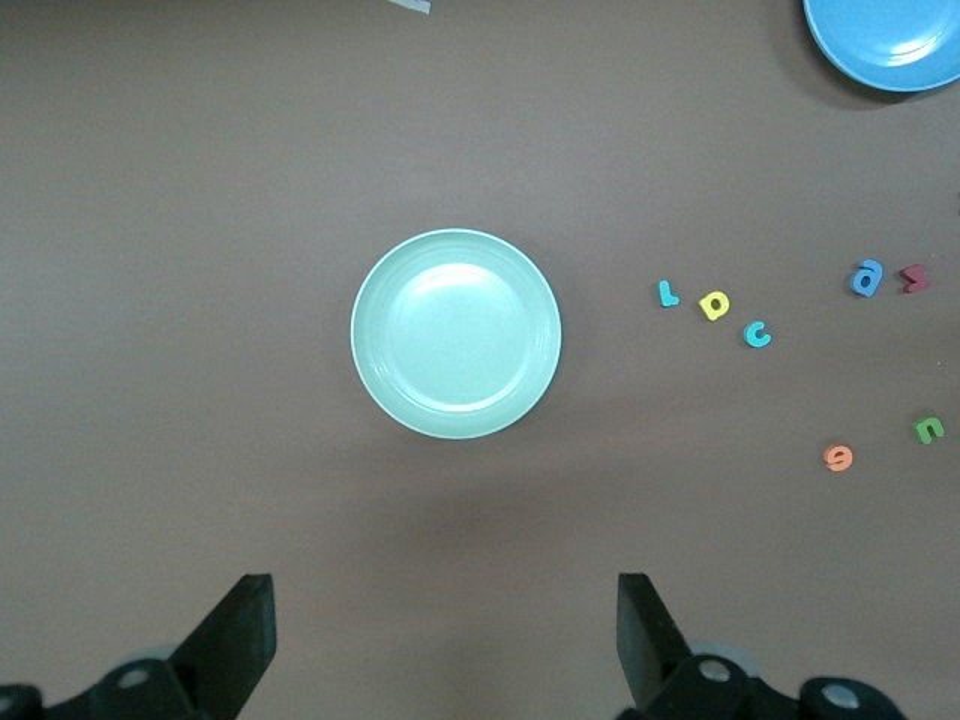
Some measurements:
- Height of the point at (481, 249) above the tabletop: 1.6 cm
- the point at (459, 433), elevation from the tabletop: 2.4 cm
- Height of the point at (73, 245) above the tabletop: 0.0 cm
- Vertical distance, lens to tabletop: 57.0 cm
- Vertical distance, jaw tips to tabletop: 41.4 cm
